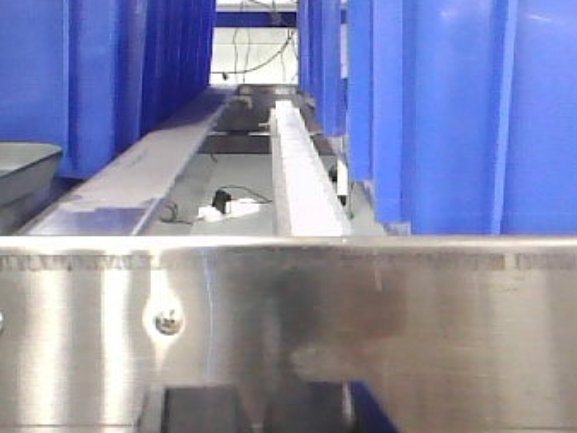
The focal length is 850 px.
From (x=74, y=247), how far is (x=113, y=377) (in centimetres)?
4.5

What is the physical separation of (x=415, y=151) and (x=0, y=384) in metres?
0.16

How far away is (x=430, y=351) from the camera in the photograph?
26.3cm

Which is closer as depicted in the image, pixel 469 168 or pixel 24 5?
pixel 469 168

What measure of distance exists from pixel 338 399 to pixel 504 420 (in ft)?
0.58

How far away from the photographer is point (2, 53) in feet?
1.66

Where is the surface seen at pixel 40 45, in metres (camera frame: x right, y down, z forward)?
(-0.151, -0.104, 0.507)

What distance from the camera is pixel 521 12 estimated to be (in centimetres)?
28.0

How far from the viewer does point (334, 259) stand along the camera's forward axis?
0.24 meters

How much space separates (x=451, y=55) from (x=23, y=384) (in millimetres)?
176

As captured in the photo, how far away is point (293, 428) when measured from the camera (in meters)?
0.10

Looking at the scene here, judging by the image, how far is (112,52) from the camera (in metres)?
0.52

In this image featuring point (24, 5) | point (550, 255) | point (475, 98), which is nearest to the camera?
point (550, 255)

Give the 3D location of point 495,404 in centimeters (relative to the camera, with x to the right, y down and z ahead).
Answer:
(6.4, 5.8, 26.6)

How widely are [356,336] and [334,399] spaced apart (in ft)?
0.51

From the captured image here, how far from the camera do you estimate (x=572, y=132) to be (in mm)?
291

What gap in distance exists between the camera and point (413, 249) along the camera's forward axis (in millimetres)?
245

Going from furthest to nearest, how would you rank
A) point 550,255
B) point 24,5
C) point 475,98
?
point 24,5 → point 475,98 → point 550,255

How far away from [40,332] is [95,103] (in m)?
0.29

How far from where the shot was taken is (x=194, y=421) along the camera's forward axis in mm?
102

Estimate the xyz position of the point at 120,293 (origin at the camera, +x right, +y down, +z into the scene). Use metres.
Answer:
(-0.052, 0.024, 0.259)

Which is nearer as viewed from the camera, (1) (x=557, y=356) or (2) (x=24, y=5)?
(1) (x=557, y=356)
